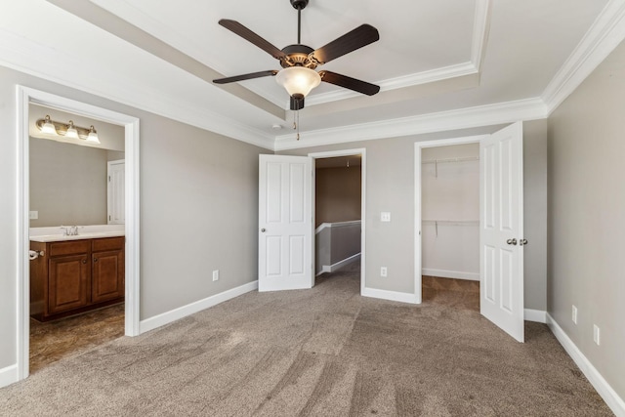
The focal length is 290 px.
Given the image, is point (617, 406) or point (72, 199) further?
point (72, 199)

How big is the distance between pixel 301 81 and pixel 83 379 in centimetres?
249

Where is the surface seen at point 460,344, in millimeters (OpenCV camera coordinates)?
(1286, 1180, 2549)

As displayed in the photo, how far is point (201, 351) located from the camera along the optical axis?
95.8 inches

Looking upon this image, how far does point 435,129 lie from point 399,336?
7.88ft

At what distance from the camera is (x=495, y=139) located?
9.73ft

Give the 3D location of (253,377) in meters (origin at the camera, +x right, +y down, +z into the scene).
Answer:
(-0.41, 1.18, 2.05)

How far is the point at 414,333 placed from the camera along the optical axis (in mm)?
2770

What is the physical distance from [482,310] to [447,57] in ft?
8.58

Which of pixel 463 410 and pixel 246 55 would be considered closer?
pixel 463 410

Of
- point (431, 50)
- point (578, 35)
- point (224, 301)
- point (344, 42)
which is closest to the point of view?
point (344, 42)

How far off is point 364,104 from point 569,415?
2950 millimetres

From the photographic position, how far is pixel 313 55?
169 cm

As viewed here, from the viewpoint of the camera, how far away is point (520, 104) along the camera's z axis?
3.12 meters

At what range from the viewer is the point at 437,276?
504cm

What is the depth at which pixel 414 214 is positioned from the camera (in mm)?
3670

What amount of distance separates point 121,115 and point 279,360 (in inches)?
97.6

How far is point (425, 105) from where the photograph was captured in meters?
3.19

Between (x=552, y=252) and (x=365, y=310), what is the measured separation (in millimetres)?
1971

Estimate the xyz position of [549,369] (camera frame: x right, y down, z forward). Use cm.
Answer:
(174, 118, 215)

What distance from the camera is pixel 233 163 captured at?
387 centimetres

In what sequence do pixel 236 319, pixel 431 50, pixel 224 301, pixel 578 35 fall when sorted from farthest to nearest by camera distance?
pixel 224 301 → pixel 236 319 → pixel 431 50 → pixel 578 35

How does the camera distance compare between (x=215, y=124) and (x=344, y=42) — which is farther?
(x=215, y=124)
